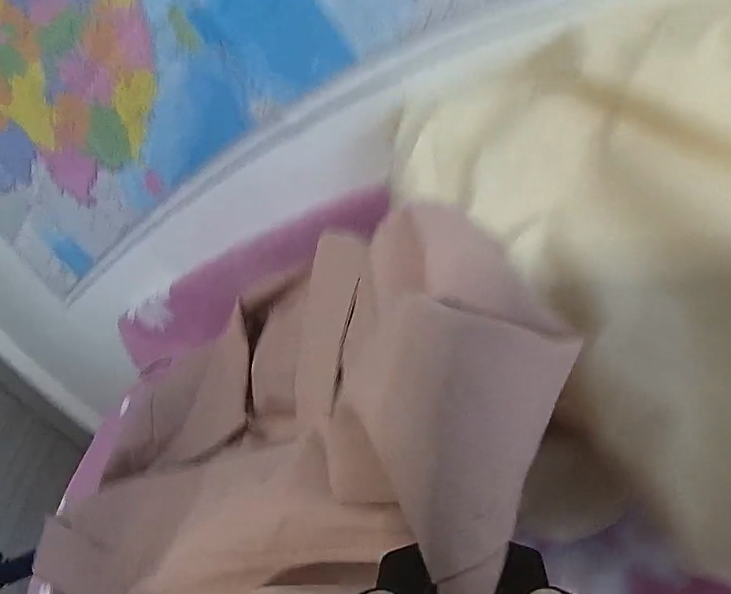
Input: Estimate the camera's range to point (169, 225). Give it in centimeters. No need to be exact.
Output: Its depth is about 51 cm.
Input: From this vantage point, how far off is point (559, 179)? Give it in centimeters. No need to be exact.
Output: Point (559, 179) sits about 17 cm away.
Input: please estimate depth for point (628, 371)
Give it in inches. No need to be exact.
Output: Roughly 5 in from the viewpoint.
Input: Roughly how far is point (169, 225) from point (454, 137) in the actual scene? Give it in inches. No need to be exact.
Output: Estimated: 15 in.
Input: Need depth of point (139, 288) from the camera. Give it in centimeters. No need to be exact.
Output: That's 64 cm.
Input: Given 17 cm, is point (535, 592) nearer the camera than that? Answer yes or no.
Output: yes
